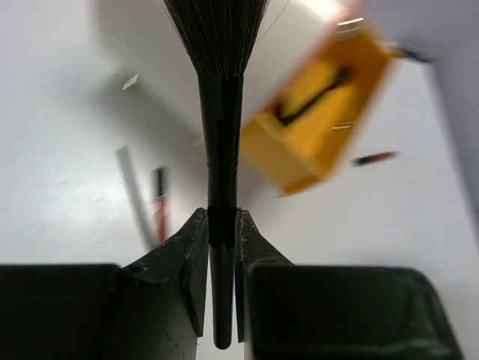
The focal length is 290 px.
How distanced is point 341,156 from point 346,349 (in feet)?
0.884

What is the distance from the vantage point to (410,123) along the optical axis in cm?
63.7

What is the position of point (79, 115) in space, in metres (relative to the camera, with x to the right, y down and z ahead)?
(-0.187, -0.081, 0.354)

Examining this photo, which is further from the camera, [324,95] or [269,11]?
[324,95]

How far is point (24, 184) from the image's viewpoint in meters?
0.312

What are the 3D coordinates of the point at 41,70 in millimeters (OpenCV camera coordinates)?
(-230, -134, 348)

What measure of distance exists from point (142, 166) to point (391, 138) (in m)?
0.498

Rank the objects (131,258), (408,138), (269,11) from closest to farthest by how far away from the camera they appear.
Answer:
(269,11) → (131,258) → (408,138)

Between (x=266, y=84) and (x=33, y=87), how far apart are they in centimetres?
28.8

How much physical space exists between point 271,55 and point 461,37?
2.469 ft

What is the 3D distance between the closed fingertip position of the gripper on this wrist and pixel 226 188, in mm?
34

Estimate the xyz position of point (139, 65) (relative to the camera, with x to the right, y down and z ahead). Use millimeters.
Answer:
(-90, -111, 277)

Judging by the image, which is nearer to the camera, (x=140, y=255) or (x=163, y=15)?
(x=163, y=15)

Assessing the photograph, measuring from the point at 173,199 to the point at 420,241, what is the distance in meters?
0.476

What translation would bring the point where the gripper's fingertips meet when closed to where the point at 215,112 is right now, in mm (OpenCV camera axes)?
(-1, -41, -47)

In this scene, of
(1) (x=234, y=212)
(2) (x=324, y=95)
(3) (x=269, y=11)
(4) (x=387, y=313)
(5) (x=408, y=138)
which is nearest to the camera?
(4) (x=387, y=313)

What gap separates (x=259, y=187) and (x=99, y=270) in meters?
0.403

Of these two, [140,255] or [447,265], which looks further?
[447,265]

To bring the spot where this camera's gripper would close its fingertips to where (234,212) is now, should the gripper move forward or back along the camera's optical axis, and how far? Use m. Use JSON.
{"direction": "back", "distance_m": 0.023}

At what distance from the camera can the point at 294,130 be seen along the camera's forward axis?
0.360 m

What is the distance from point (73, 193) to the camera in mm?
329

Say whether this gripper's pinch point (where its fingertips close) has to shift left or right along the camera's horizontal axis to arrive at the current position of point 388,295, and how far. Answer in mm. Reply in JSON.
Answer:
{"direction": "right", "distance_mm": 22}

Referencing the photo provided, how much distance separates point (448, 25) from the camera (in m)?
0.653

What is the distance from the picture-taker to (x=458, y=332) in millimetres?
530

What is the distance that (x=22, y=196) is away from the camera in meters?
0.308

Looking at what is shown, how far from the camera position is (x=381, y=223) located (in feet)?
1.712

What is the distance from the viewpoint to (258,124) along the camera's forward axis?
252 mm
